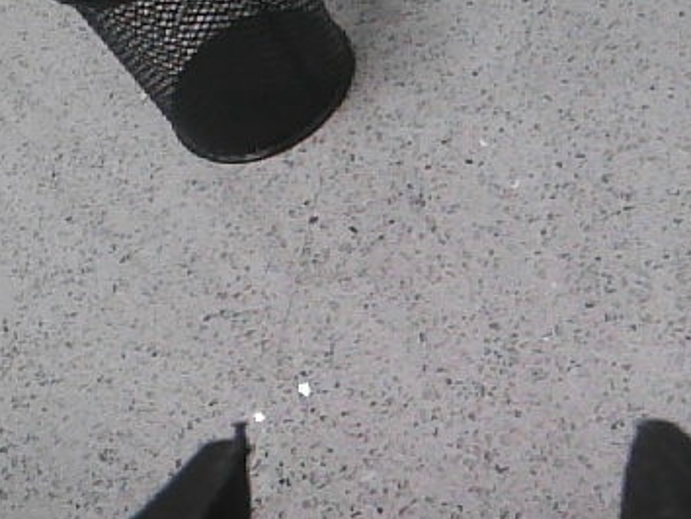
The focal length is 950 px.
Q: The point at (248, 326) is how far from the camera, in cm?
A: 34.7 cm
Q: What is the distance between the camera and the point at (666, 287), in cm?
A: 29.6 cm
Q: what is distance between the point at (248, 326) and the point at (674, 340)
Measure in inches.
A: 5.8 in
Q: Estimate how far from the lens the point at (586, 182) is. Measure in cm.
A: 32.7 cm
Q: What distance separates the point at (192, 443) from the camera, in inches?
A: 13.0 in
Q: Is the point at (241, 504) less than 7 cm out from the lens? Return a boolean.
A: false
